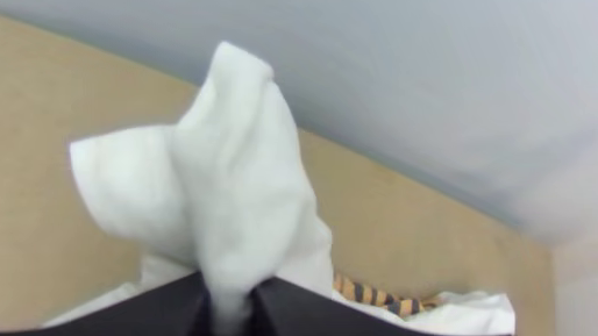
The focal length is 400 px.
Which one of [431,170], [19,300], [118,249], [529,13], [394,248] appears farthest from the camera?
[431,170]

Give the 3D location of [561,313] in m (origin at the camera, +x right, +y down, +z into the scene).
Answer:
(0.642, 0.331, 0.762)

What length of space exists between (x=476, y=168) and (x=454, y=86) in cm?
21.5

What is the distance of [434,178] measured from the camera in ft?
2.073

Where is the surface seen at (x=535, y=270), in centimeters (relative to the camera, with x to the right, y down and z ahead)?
(51.0, 20.7, 72.5)

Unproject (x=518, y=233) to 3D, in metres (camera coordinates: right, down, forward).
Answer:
(0.447, 0.125, 0.716)

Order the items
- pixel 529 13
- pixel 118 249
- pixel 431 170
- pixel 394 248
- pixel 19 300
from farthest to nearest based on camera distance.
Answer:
pixel 431 170 > pixel 394 248 > pixel 529 13 > pixel 118 249 > pixel 19 300

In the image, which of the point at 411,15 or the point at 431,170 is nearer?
the point at 411,15

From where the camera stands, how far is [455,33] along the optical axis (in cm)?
37.0

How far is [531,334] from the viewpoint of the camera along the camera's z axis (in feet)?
2.105

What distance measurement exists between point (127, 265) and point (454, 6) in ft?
1.217

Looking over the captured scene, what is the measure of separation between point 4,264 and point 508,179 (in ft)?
2.367

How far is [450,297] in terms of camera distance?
50.4 centimetres

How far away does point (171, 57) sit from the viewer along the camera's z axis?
1.279 ft

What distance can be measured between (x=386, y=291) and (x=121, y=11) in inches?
16.31

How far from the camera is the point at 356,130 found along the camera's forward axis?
516 millimetres

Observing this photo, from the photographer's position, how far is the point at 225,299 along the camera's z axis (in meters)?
0.083

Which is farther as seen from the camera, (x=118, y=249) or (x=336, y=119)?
(x=336, y=119)

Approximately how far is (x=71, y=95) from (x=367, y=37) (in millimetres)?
287

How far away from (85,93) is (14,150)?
8.7cm

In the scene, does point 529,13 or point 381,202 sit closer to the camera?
point 529,13

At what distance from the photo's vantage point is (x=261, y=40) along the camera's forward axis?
379mm

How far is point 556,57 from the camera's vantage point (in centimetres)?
38.2
